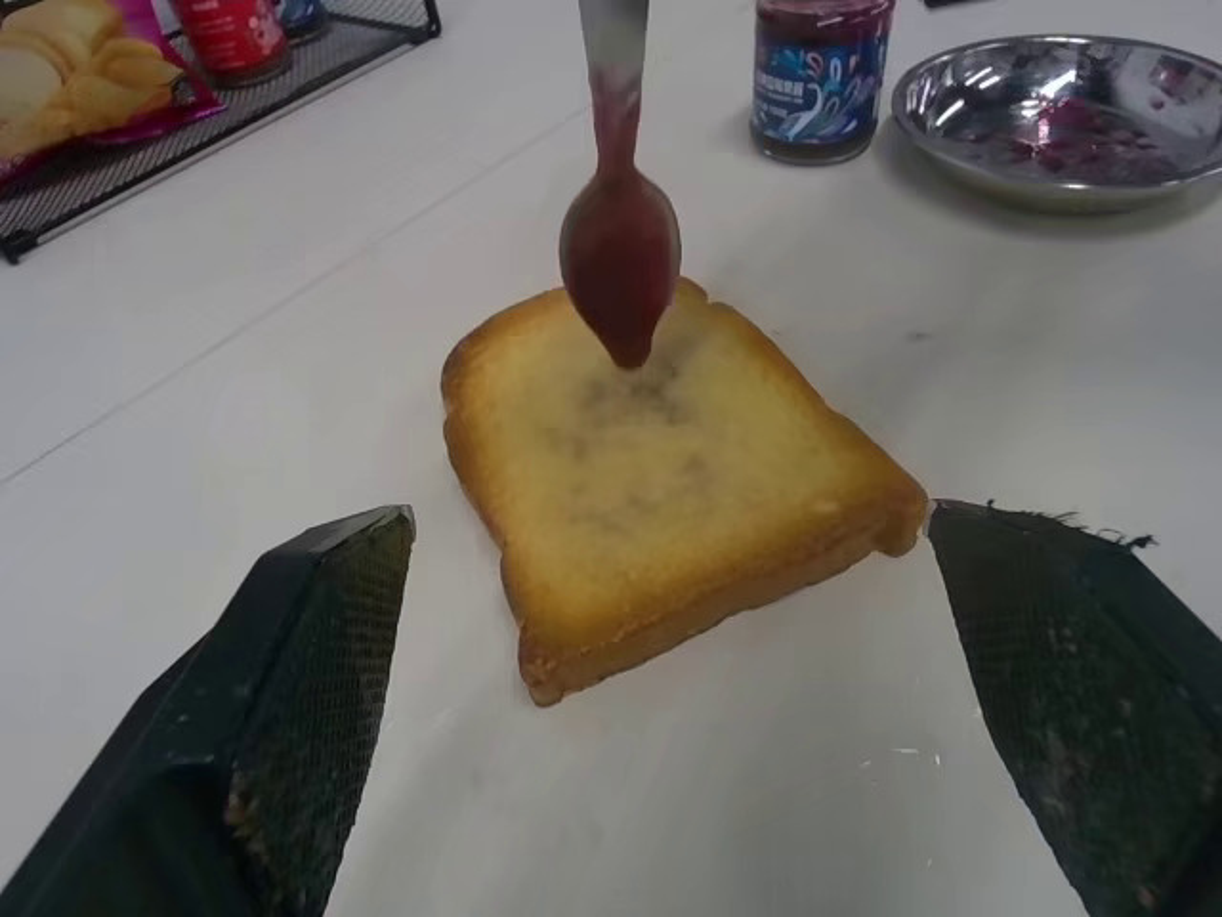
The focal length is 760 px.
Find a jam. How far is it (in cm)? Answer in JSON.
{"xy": [821, 48], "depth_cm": 30.2}
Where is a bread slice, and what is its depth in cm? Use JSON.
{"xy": [663, 497], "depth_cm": 19.7}
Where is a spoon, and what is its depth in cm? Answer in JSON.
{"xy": [621, 247], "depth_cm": 16.5}
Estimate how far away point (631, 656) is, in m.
0.178
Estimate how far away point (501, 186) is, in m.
0.352
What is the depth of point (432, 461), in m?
0.241
